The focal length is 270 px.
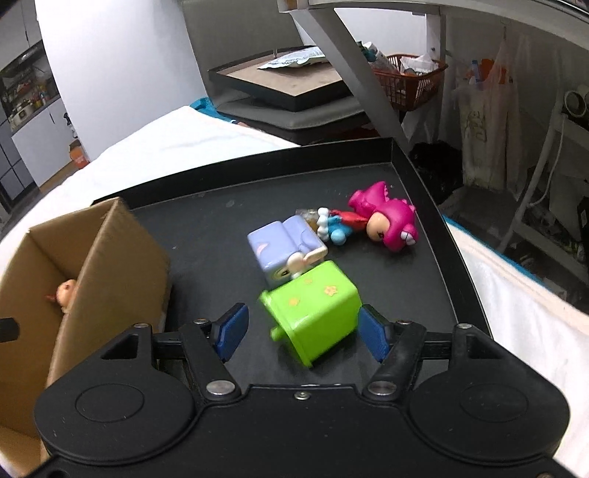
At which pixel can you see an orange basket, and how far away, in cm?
(409, 79), 37.7 cm

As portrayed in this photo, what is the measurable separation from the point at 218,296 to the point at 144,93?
4.857 feet

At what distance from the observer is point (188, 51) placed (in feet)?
3.800

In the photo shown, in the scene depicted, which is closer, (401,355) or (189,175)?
(401,355)

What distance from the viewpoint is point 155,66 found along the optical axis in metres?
1.093

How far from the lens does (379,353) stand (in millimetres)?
95

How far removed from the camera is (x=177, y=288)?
0.217 metres

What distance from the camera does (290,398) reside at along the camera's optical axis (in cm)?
5.4

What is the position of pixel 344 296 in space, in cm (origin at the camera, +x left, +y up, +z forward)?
(-2.3, -2.9, 14.4)

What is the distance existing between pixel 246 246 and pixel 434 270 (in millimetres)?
156

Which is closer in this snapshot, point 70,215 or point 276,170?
point 70,215

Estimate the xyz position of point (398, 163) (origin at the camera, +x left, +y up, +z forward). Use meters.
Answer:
(-0.099, 0.082, 0.262)

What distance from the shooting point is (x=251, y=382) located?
0.522 feet

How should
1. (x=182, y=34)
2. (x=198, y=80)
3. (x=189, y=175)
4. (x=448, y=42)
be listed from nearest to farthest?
(x=189, y=175)
(x=448, y=42)
(x=182, y=34)
(x=198, y=80)

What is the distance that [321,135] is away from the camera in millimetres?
478

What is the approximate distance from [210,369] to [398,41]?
2.588 ft

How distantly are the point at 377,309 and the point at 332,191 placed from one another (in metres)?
0.129

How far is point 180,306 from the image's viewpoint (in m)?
0.204

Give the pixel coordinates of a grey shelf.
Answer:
(368,74)
